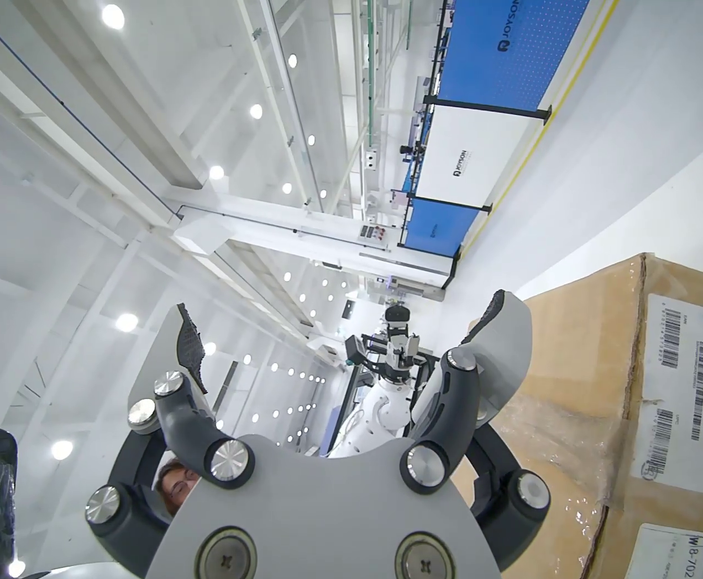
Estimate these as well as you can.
What is the distance between the surface at 529,123 and the surface at 502,129, measured point to point (centimetres)? Round it. Write numbers in words.
twenty-five centimetres
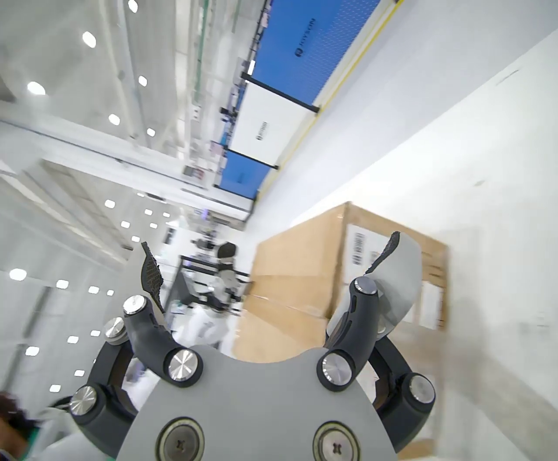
What is the distance between the surface at 382,13 and the surface at 321,86, measured point to point (centimetres)? Round it. Write numbers in words.
ninety-six centimetres
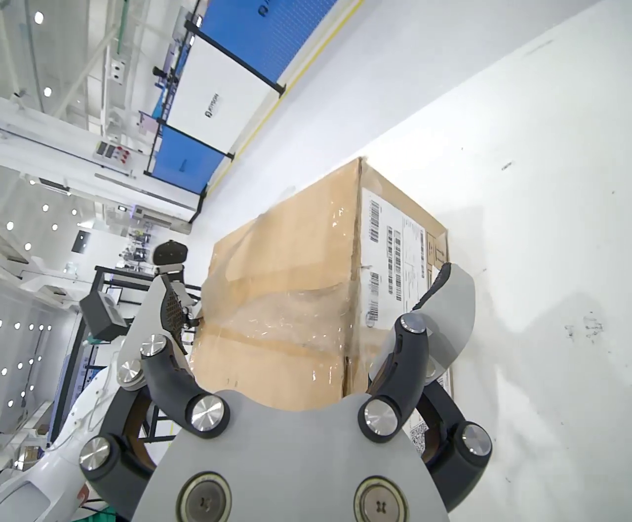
What is the distance between the surface at 393,120 and the surface at 230,84, measured point to point (centimetres)? Round it. Write numbers in words.
two hundred thirty-three centimetres
